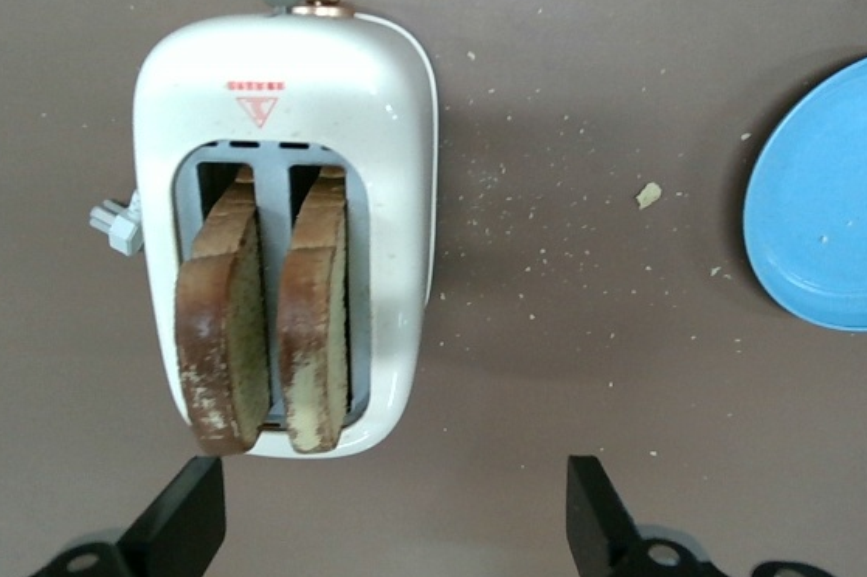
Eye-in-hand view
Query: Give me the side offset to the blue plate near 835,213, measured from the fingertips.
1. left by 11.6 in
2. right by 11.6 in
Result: 2
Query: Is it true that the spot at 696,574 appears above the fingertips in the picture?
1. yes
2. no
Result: 2
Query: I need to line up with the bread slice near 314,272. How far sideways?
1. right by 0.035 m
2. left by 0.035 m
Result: 2
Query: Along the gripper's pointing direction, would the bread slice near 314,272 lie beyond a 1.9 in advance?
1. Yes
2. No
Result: 1
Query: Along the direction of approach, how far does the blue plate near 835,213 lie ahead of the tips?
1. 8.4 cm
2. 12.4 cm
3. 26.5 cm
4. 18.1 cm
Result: 3
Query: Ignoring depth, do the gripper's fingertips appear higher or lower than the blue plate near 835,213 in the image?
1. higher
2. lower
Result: 2
